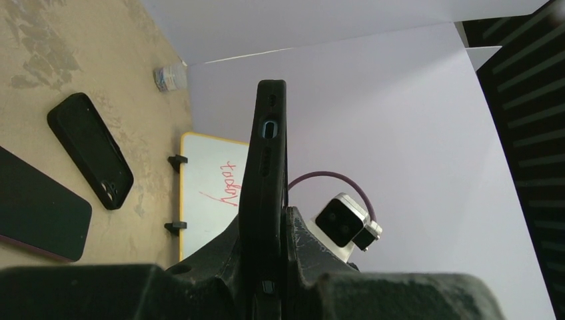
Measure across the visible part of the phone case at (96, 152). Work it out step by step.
Actual size ~ 15.3 cm
Edge pixels: (62, 102), (126, 195)
Size in the image = sqrt((126 - 62)**2 + (195 - 102)**2) = 113 px
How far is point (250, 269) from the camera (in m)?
0.093
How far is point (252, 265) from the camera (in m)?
0.092
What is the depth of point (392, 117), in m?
0.893
